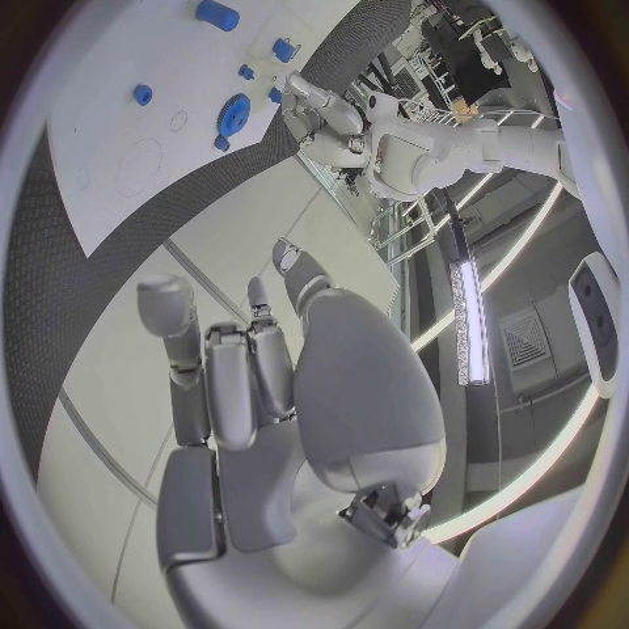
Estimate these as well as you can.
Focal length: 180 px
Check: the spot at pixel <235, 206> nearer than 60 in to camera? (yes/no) yes
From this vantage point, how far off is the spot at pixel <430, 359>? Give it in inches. The spot at pixel <430, 359> sits about 80.6 in away.
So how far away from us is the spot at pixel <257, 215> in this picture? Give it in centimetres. I'd estimate 112.9 cm.
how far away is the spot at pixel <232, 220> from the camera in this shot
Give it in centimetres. Maybe 104.8 cm.
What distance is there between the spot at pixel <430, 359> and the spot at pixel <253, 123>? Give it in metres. About 2.636 m, straight-line.
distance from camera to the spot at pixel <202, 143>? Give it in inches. Roughly 7.6 in.
